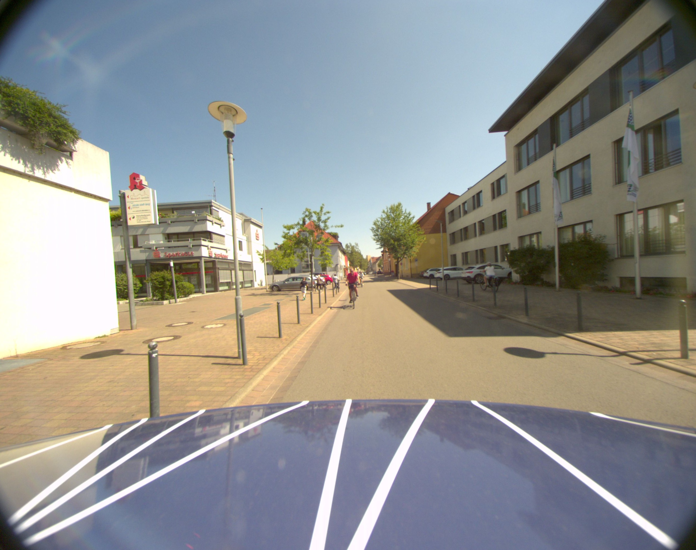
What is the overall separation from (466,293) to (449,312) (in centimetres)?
643

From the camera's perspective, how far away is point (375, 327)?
7695 mm

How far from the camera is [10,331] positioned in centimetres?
496

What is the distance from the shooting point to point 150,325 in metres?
9.04

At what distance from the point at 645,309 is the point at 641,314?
3.13 feet

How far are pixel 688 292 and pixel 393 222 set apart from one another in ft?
98.1

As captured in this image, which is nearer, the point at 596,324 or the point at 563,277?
the point at 596,324

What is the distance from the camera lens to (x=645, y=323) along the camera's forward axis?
20.7ft

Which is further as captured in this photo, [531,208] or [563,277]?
[531,208]

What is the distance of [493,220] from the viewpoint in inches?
1009

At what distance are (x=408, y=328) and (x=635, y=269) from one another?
34.8 feet

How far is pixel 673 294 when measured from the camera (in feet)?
28.0

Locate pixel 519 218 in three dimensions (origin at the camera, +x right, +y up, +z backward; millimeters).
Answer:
(12289, 4298, -17655)

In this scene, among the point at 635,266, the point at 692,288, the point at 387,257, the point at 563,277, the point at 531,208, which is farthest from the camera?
the point at 387,257

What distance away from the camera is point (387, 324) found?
8090 millimetres

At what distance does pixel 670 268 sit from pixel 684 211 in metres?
2.08

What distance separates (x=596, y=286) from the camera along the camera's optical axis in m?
12.0

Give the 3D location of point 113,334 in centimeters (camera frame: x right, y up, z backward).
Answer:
(-680, -164, -706)

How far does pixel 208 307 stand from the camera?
569 inches

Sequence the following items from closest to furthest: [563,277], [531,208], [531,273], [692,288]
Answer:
[692,288], [563,277], [531,273], [531,208]

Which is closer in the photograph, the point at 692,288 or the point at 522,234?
the point at 692,288

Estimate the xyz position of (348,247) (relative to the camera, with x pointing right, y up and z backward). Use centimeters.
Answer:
(-19, 640, -5138)

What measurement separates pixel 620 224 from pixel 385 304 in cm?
1108
